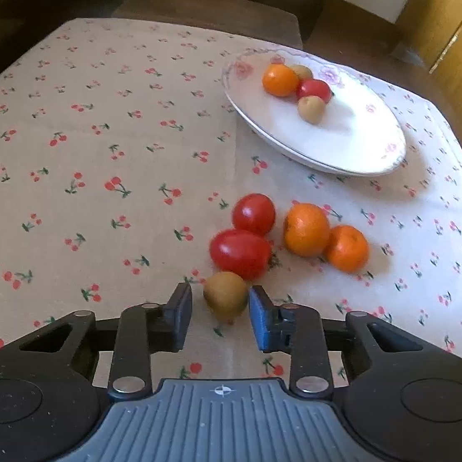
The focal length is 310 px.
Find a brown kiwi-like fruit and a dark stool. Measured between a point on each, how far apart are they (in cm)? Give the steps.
Brown kiwi-like fruit: pixel (226, 296), depth ~ 14.9 cm
Dark stool: pixel (207, 11), depth ~ 38.9 cm
Offset across the image ~ 35.2 cm
Depth offset = 38.9 - 14.9 = 24.0 cm
Distance = sqrt(offset across the image**2 + depth offset**2) = sqrt(35.2**2 + 24.0**2) = 42.6 cm
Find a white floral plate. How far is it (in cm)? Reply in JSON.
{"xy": [348, 135], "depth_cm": 28.2}
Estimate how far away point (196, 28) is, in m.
0.355
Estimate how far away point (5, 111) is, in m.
0.213
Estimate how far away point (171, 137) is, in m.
0.238
